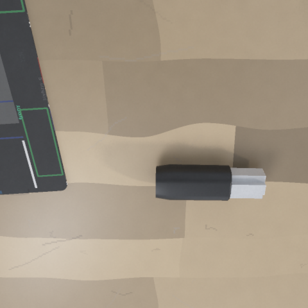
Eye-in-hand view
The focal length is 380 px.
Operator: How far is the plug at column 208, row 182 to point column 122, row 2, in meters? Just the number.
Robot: 0.077
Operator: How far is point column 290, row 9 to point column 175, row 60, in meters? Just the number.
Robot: 0.047
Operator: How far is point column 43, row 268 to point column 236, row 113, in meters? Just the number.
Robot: 0.125
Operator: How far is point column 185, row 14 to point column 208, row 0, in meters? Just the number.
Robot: 0.009
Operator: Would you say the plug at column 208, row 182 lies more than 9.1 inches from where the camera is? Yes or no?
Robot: No.
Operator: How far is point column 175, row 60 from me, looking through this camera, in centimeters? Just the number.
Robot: 14.6
